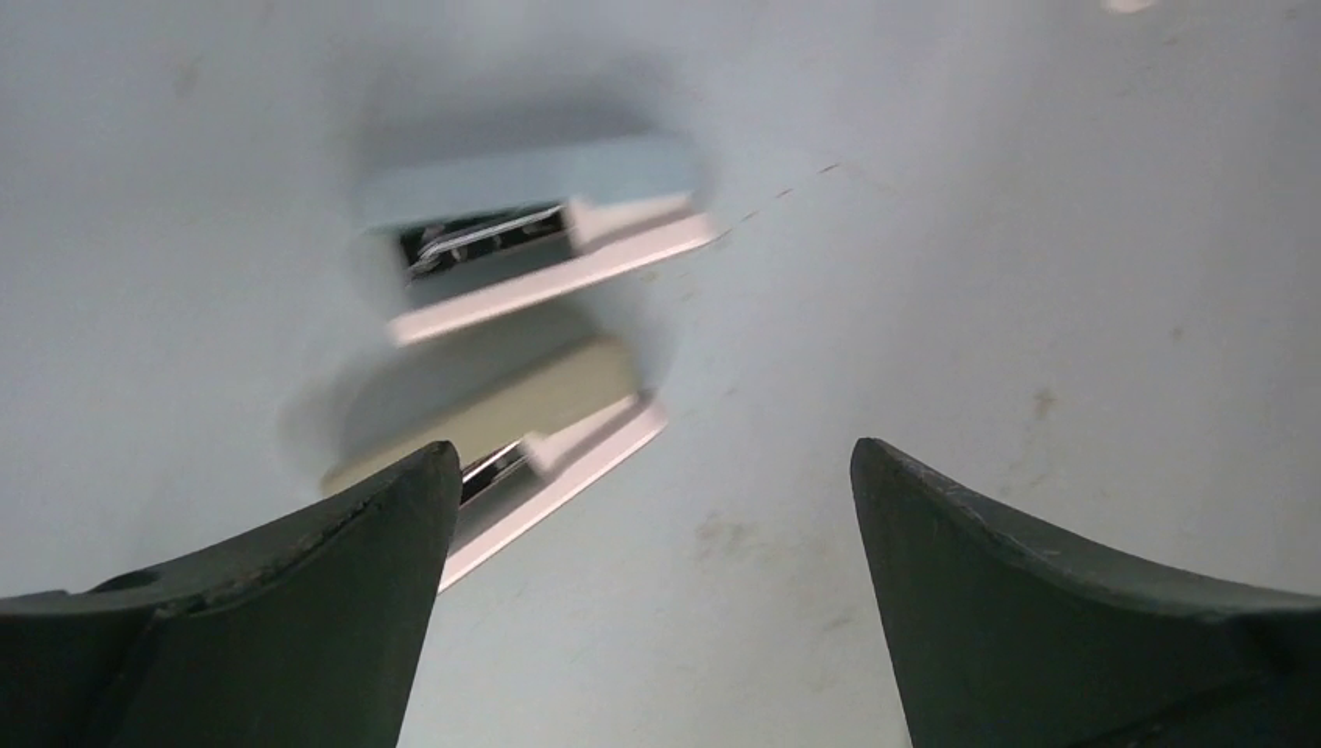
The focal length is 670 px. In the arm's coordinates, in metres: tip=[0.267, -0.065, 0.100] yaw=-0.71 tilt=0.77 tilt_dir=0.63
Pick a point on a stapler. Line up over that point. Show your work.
Stapler: at (542, 435)
Going straight down, the gripper lands at: (612, 403)
Gap right in the picture ≈ -0.023 m
Gap up in the picture ≈ -0.009 m
Picture right, in the arm's axes = (cos(yaw), sin(yaw)) = (cos(-0.71), sin(-0.71)) = (0.758, -0.652)
Picture up, in the arm's axes = (-sin(yaw), cos(yaw)) = (0.652, 0.758)
Move = gap right × picture right + gap up × picture up = -0.023 × (0.758, -0.652) + (-0.009) × (0.652, 0.758) = (-0.023, 0.008) m
Goal = tip + move = (0.267, -0.065) + (-0.023, 0.008) = (0.244, -0.057) m
Distance to move = √((-0.023)² + 0.008²) = 0.024 m
Lined up already (within 0.02 m)? 0.024 ≥ 0.02, so no
